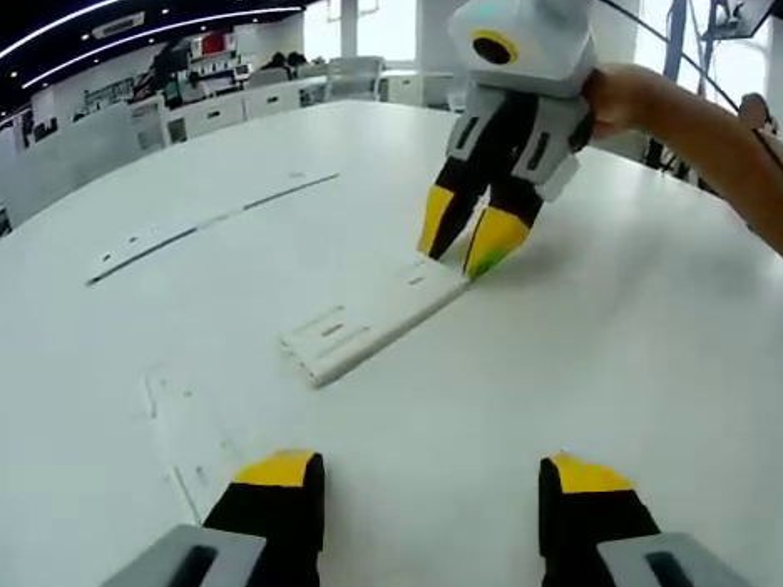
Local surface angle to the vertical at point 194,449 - 90°
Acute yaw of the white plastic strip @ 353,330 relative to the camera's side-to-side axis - 41°
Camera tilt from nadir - 52°
